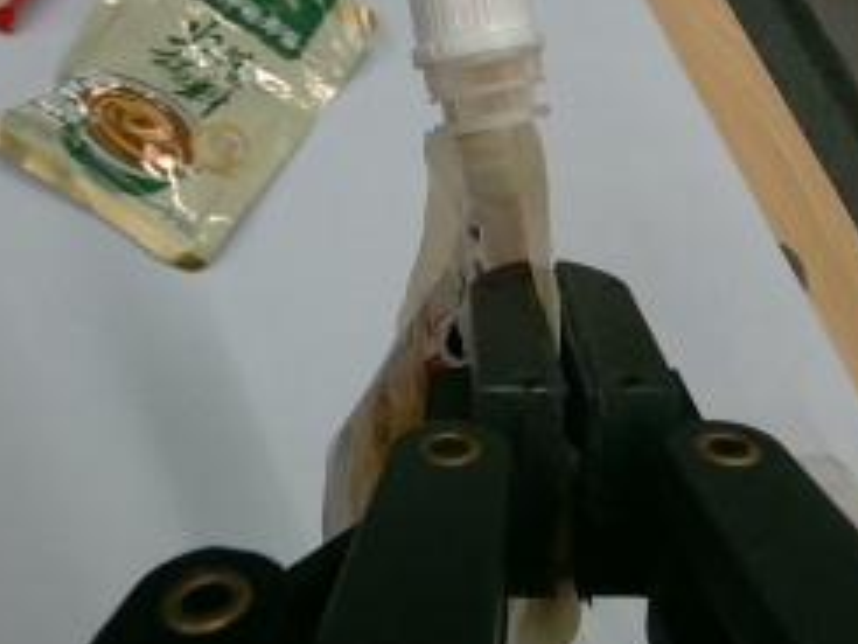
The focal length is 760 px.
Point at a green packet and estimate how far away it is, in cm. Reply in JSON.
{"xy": [222, 43], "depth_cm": 40.7}
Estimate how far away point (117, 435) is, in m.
0.340
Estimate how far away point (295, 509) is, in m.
0.352
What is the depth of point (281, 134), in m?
0.404
